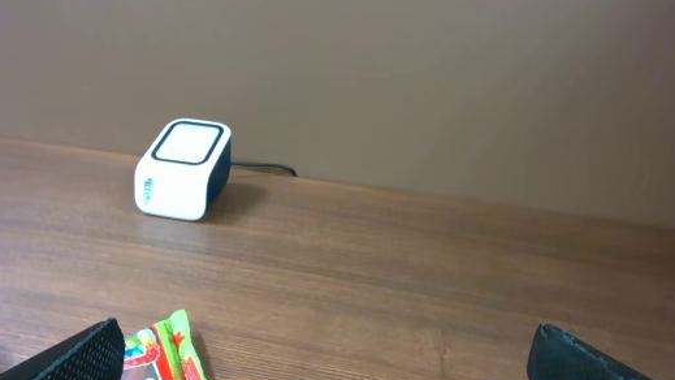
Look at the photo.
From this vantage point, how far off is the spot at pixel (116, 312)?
Approx. 35.3 centimeters.
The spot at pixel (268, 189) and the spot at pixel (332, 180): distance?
Approx. 10.0 centimeters.
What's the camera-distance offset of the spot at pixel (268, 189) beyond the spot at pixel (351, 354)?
Approx. 25.6 centimeters.
